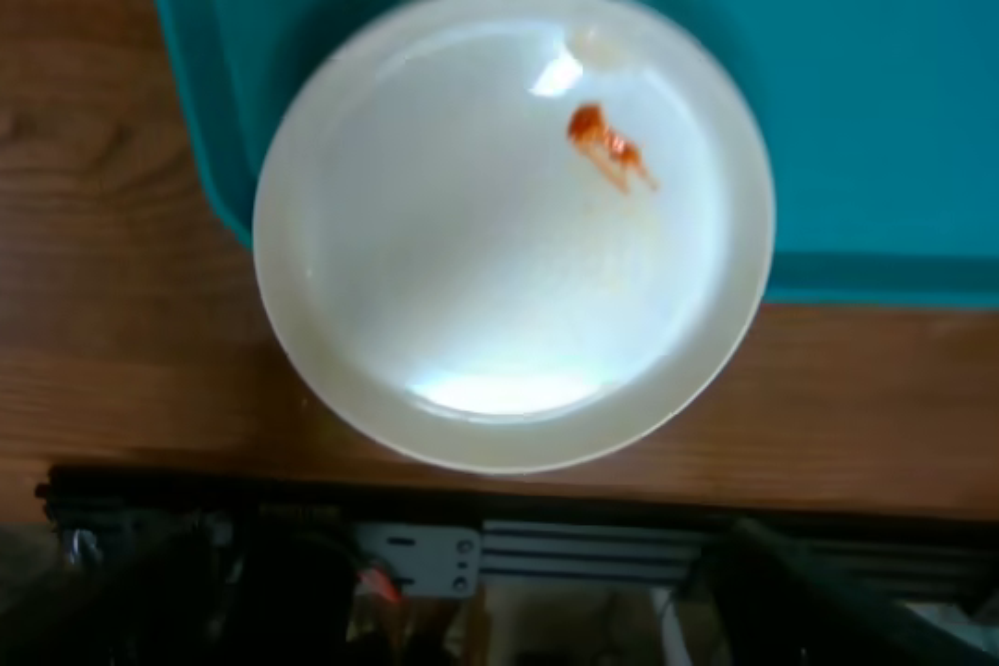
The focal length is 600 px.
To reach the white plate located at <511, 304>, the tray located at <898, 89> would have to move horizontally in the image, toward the left.
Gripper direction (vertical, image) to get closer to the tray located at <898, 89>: up.
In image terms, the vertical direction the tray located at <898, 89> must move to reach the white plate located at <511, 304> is down.
